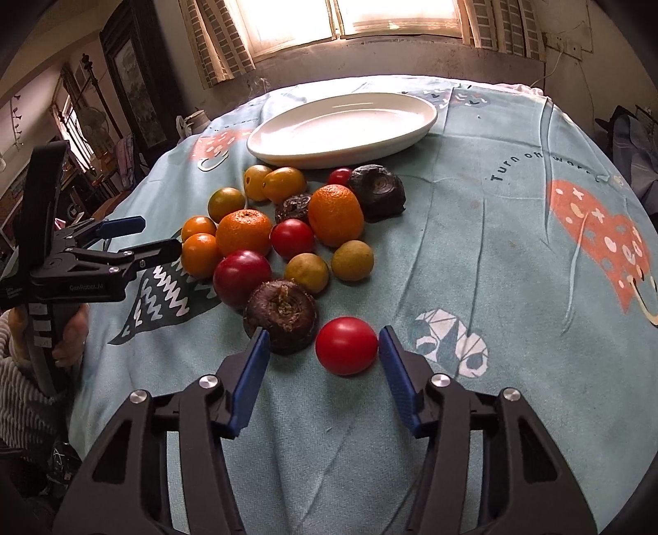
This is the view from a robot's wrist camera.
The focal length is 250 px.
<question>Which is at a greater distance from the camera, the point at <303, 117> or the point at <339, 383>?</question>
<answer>The point at <303, 117>.</answer>
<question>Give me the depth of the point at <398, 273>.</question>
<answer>Around 15.5 cm.</answer>
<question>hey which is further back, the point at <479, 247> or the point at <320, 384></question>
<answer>The point at <479, 247>.</answer>
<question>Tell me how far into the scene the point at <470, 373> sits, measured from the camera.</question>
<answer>Around 10.4 cm.</answer>
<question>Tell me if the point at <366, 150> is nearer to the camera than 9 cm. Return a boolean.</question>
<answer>False</answer>
